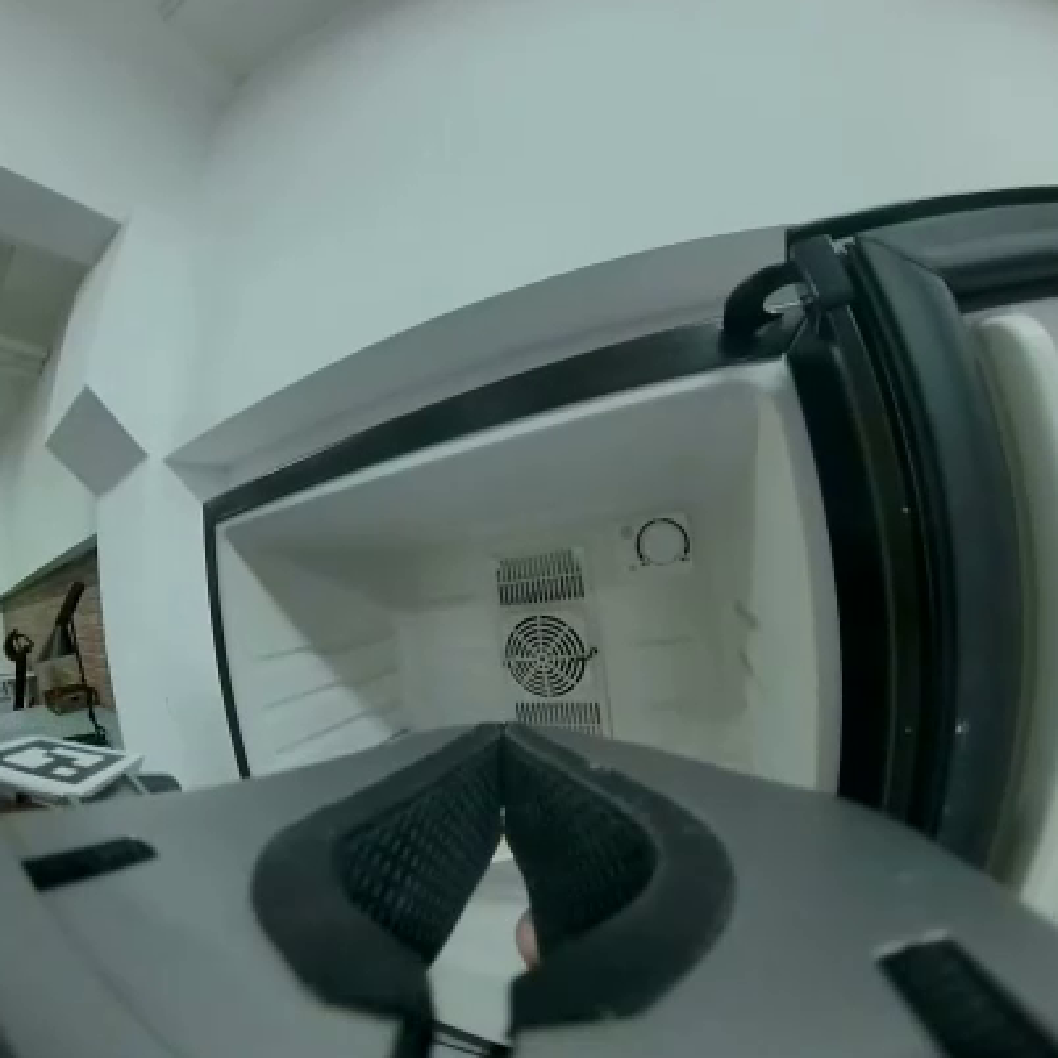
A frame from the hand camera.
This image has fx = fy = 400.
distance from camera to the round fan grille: 37 centimeters
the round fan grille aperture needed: 8 centimeters
